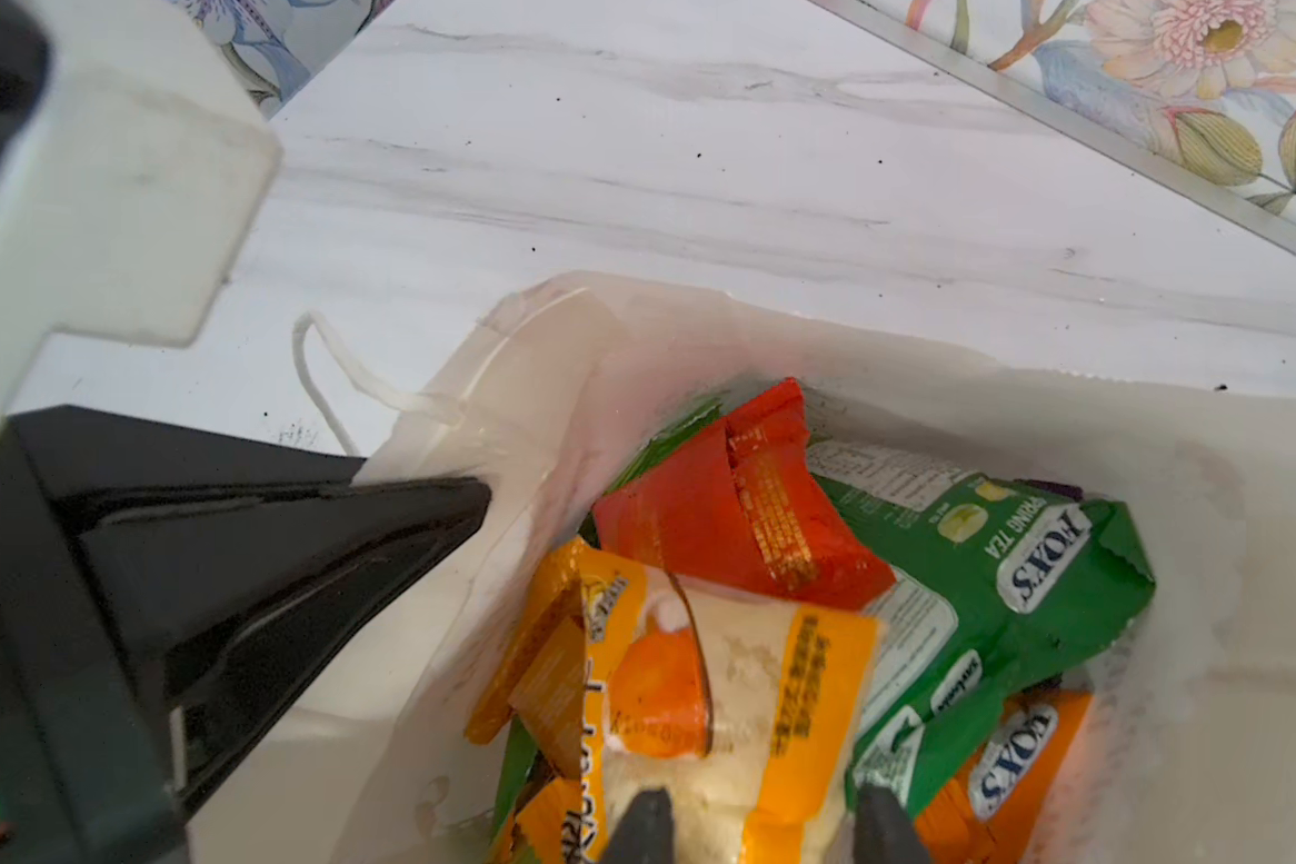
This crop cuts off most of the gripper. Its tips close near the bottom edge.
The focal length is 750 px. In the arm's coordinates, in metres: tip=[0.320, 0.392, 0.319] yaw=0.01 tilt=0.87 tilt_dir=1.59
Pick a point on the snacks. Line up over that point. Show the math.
Snacks: at (976, 604)
Spot straight below the gripper: (752, 796)
Offset right in the image: about 0.064 m
Offset up in the image: about 0.044 m
Image right, in the arm's axes = (cos(yaw), sin(yaw)) = (cos(0.01), sin(0.01)) = (1.000, 0.010)
Image up, in the arm's axes = (-sin(yaw), cos(yaw)) = (-0.010, 1.000)
Move = offset right * image right + offset up * image up = 0.064 * (1.000, 0.010) + 0.044 * (-0.010, 1.000) = (0.064, 0.045) m
Goal = tip + move = (0.320, 0.392) + (0.064, 0.045) = (0.384, 0.437) m
Distance to move = sqrt(0.064^2 + 0.045^2) = 0.078 m
Lined up already (within 0.02 m)? 0.078 >= 0.02, so no
